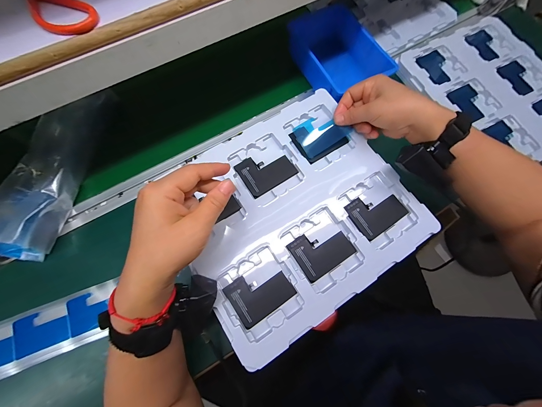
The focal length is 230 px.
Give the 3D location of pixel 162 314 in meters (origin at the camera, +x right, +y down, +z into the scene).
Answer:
(-0.100, 0.102, 0.214)

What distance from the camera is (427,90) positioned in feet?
1.53

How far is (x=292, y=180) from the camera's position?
1.127 feet

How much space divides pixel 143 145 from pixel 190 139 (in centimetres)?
12.6

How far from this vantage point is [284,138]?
353mm

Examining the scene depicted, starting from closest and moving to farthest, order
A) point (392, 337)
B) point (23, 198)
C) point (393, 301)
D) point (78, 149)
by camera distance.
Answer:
point (392, 337) → point (23, 198) → point (78, 149) → point (393, 301)

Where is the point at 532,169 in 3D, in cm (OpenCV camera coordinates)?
(32.3, -4.2, 28.6)

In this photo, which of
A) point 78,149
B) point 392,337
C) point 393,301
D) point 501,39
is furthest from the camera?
point 501,39

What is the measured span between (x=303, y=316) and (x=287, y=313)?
0.02m

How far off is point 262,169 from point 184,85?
391mm

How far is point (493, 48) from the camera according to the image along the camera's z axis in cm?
50.9

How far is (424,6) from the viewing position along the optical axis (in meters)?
0.56

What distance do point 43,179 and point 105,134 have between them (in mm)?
131

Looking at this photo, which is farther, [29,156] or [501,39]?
[501,39]

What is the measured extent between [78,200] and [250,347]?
386 millimetres

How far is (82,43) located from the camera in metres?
0.22

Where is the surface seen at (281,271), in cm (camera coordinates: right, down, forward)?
(1.4, 9.0, 30.9)

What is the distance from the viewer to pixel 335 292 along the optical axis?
29.5 centimetres

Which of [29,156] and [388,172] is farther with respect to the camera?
[29,156]

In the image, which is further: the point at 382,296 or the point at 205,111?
the point at 205,111

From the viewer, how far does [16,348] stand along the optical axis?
332 millimetres

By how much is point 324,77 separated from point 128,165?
0.44 m

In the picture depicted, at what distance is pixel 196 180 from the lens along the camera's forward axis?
8.46 inches
